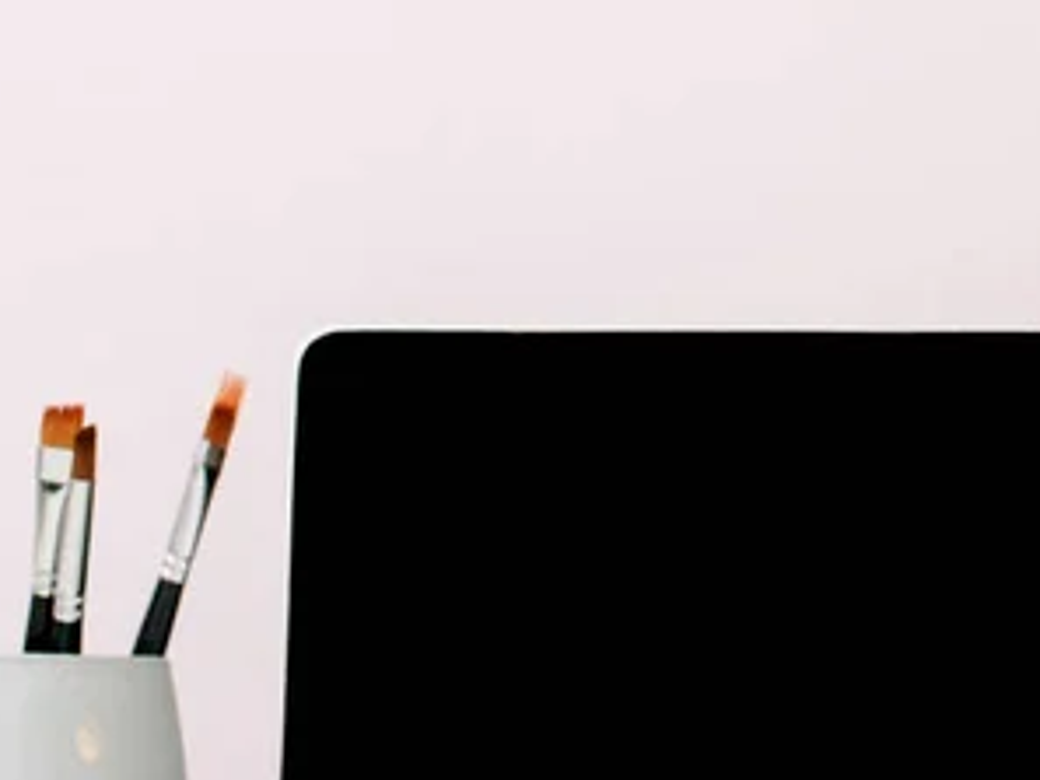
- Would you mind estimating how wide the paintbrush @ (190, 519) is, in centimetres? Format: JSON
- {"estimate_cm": 0.8}
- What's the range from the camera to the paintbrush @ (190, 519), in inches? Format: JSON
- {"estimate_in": 37.4}
